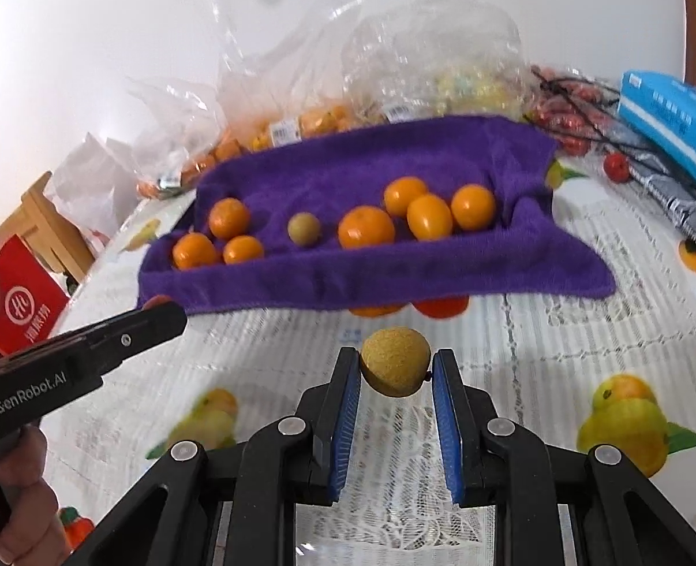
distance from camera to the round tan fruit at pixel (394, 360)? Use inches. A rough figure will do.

4

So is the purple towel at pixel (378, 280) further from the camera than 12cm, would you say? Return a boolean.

True

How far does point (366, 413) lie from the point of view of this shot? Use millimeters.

185

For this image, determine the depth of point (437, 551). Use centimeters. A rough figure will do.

12

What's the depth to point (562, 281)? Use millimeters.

190

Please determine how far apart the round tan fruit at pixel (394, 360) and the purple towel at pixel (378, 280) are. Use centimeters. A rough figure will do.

12

